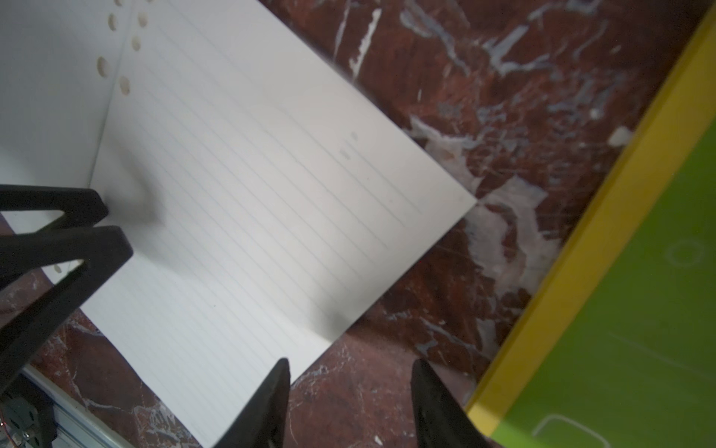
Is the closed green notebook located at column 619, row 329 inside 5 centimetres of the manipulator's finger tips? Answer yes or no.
no

